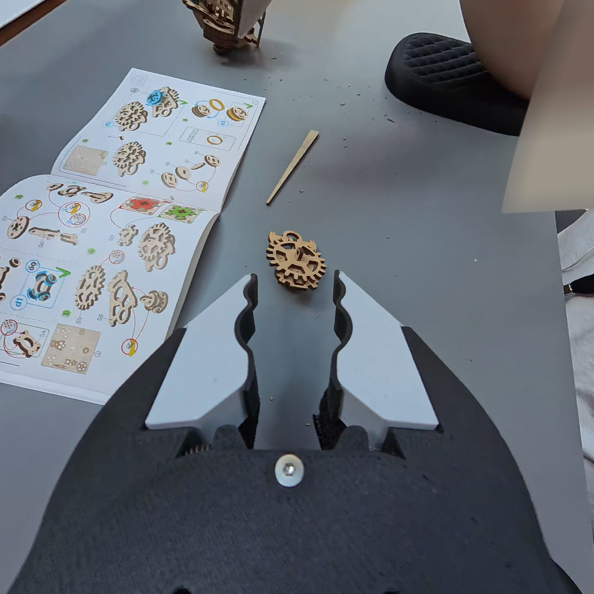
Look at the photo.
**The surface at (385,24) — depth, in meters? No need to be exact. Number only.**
0.34

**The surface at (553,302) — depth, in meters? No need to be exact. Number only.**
0.20

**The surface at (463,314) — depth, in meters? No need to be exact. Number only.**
0.19

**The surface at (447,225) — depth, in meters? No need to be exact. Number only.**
0.22

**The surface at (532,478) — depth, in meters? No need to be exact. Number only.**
0.16

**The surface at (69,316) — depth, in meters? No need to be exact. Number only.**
0.16

